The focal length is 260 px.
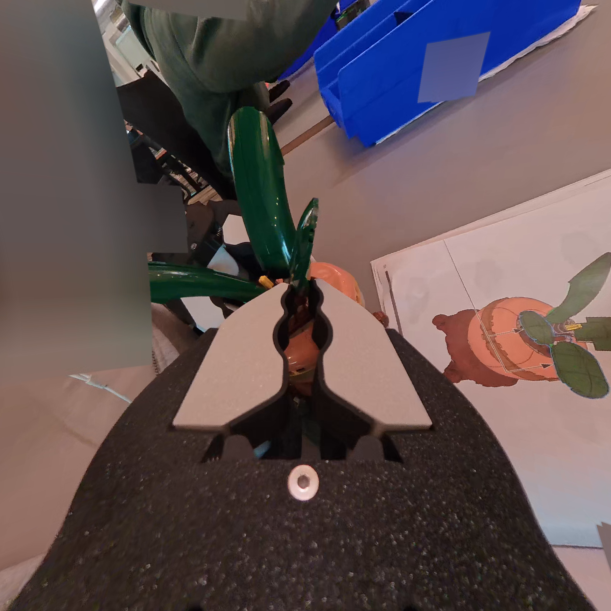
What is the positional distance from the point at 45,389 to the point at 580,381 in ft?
1.105

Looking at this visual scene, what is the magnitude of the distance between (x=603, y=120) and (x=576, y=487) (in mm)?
275

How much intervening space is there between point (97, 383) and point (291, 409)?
6.30 inches

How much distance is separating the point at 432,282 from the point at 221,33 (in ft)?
2.406

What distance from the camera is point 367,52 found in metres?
0.291

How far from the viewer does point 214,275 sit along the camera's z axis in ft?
0.415

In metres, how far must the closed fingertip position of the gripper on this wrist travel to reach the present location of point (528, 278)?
0.149

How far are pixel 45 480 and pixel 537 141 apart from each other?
45.2 cm

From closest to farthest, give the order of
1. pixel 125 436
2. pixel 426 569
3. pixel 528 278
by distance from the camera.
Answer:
pixel 426 569
pixel 125 436
pixel 528 278

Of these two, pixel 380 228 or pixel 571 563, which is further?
pixel 380 228

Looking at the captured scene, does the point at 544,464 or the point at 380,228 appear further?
the point at 380,228

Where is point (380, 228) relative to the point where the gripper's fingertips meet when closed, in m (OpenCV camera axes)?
(0.081, -0.070, 0.127)

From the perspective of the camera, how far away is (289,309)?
0.121 meters

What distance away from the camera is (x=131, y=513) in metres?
0.045

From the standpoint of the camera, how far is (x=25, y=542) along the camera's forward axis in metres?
0.143

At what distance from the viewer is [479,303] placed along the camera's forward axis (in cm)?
17.4

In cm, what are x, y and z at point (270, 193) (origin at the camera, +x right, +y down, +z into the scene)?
(-1.8, -5.6, 12.8)

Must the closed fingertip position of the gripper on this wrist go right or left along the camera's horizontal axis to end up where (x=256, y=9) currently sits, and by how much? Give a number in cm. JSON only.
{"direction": "left", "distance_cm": 10.1}

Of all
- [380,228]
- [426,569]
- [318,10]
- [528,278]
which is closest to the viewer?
[426,569]

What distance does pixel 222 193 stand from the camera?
0.894 meters

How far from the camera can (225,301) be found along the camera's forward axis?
21.4 centimetres

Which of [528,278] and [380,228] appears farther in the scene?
[380,228]

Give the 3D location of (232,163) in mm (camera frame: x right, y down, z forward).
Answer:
(-37, -71, 129)

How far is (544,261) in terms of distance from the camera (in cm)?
16.8

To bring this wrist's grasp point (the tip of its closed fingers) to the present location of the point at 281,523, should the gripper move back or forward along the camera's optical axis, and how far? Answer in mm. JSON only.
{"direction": "back", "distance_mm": 99}

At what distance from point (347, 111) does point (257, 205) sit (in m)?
0.301

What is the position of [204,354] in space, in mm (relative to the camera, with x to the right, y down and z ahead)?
(-33, 16, 82)
